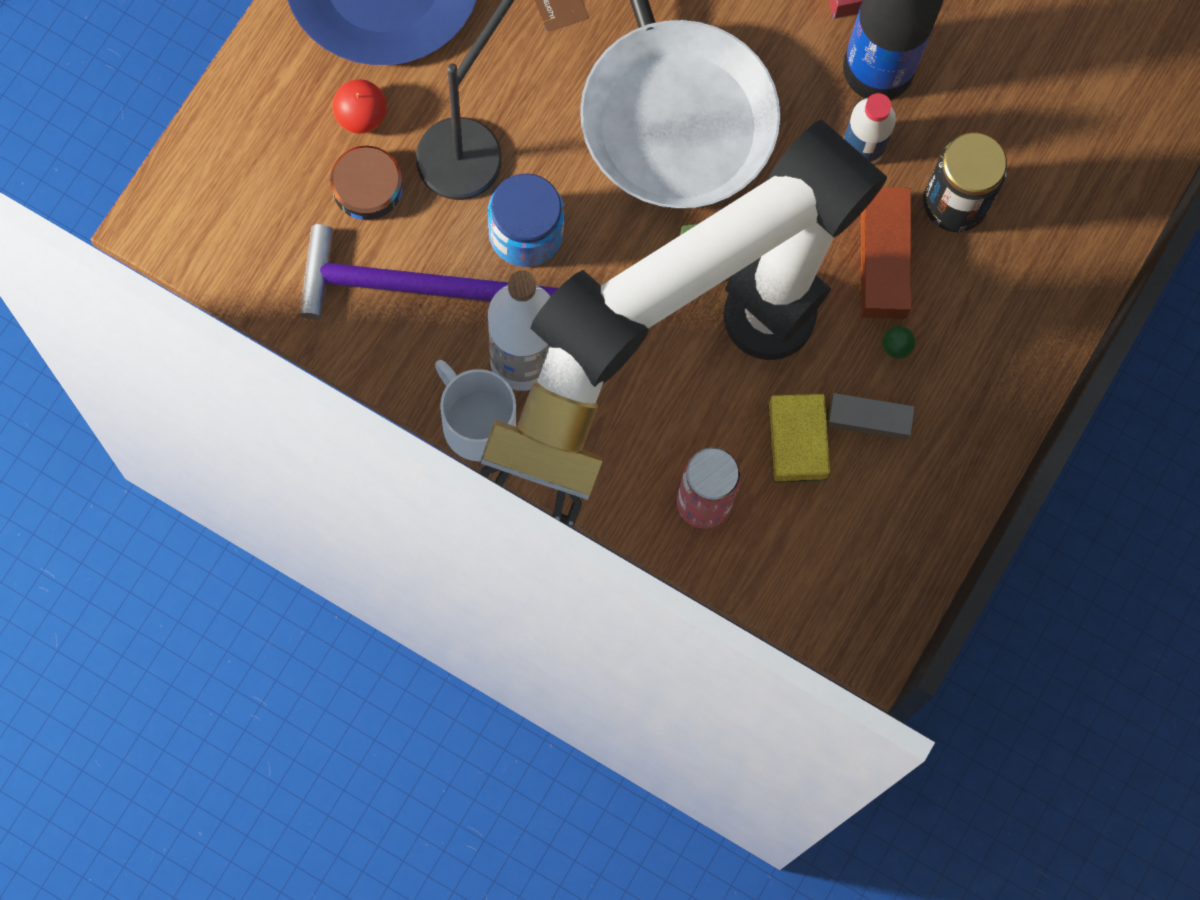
Looking through the camera, the block located at (870, 416) is about 2.96m away.
From where the picture was taken, pixel (531, 46) is about 3.08m away.
The 3D distance between the can located at (366, 182) and the jar located at (965, 182) comes to 0.71m.
The camera sees pixel (648, 167) at a depth of 3.05m.
The camera sees pixel (631, 552) at a depth of 2.94m.
Pixel (239, 1) has a depth from the camera of 3.95m.
Going straight from pixel (239, 1) to the block located at (870, 416) covers 1.48m.
